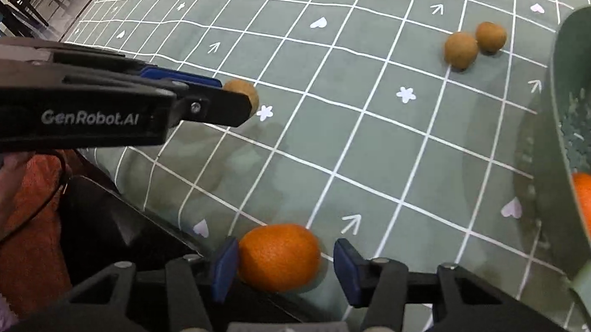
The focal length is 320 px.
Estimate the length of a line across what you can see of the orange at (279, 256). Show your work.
True span: about 3.2 cm
Opposite edges: (279, 224), (279, 291)
Span in pixels = 291 - 224 = 67 px
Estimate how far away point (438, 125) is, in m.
0.196
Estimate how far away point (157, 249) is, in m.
0.202
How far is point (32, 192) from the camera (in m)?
0.218
